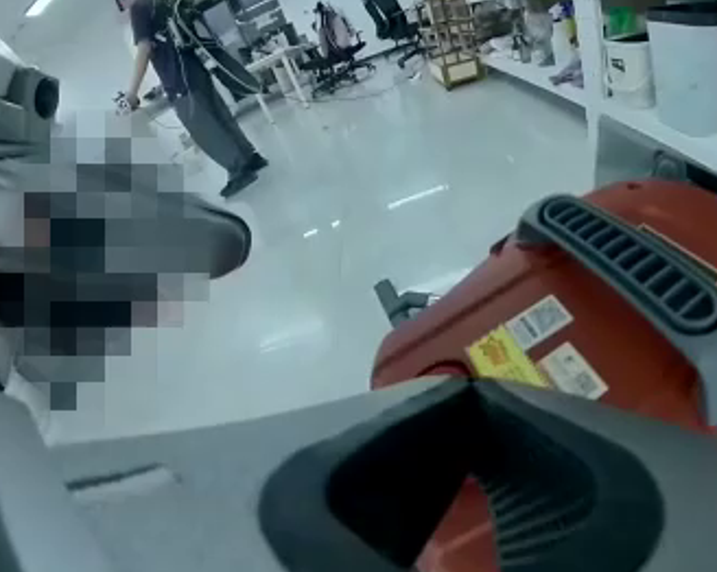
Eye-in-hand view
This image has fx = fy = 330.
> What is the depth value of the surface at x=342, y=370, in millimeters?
779mm.
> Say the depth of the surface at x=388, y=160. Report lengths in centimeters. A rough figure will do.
150cm.
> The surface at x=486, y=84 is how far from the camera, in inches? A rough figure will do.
71in.
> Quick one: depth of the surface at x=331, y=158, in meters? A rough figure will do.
1.88m.
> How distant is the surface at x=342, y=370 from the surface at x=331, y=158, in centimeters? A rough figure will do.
144cm.
